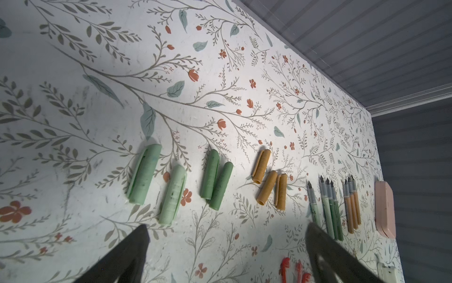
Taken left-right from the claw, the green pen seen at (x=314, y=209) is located 18 centimeters to the right.
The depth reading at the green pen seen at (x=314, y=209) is 31 centimeters.
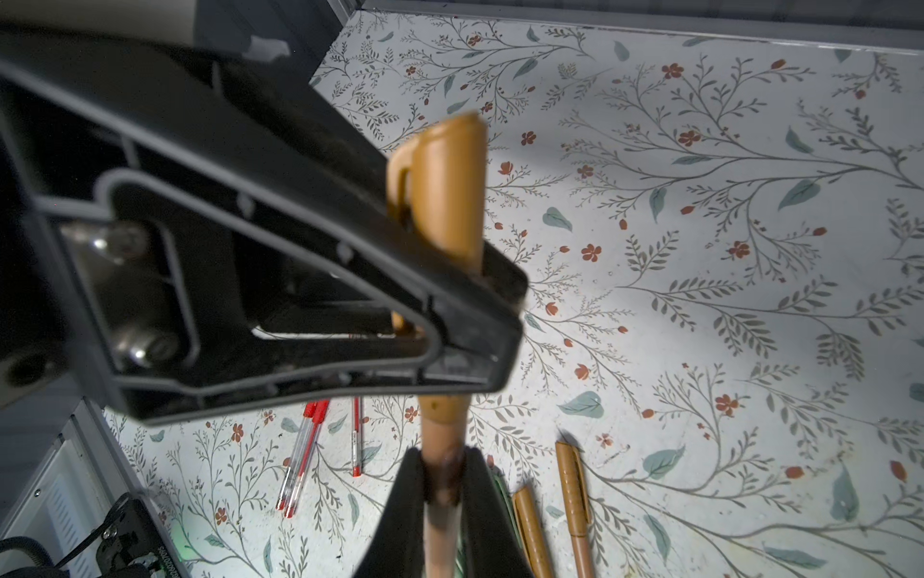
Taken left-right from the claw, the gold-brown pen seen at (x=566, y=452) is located 9 centimeters to the right.
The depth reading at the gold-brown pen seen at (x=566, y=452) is 25 centimeters.
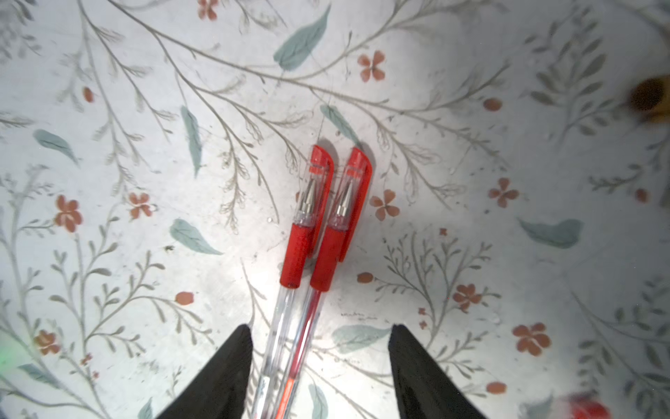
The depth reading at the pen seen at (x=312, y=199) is 11 centimeters.
